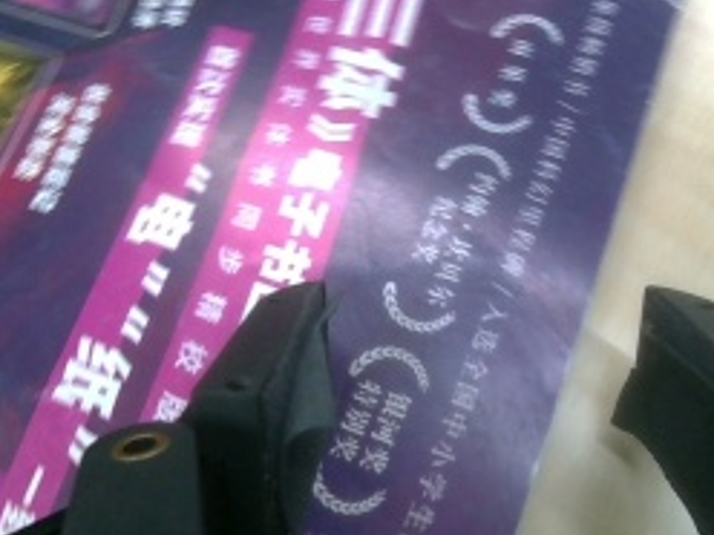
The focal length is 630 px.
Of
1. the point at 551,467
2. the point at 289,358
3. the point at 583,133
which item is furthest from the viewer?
the point at 583,133

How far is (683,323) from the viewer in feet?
0.259

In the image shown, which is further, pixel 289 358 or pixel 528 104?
pixel 528 104

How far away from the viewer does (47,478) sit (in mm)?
112

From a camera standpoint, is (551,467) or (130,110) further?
(130,110)

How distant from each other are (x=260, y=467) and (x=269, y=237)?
6.2 centimetres

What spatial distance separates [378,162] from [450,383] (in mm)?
47

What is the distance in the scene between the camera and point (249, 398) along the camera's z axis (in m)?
0.068

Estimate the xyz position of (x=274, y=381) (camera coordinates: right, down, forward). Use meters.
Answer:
(-0.009, 0.013, 0.072)

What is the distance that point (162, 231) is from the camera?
0.418 ft

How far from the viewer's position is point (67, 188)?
13.5 centimetres

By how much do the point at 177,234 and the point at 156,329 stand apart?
0.063 feet

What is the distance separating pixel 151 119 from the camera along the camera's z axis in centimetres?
13.8

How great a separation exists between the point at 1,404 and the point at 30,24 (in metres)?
0.089

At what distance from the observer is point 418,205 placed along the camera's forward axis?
0.405 ft

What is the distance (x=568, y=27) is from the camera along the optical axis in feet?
0.450

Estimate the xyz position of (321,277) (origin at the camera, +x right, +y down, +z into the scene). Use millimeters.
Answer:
(-6, 2, 120)

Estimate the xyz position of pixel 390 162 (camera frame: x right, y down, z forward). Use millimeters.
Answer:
(7, -21, 128)

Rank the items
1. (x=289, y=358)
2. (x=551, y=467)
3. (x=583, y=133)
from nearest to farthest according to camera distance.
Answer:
(x=289, y=358) < (x=551, y=467) < (x=583, y=133)

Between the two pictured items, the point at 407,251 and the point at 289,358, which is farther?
the point at 407,251

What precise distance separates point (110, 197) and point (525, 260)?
0.084 meters

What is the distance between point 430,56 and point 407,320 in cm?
6.1

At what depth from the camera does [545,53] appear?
0.443 ft
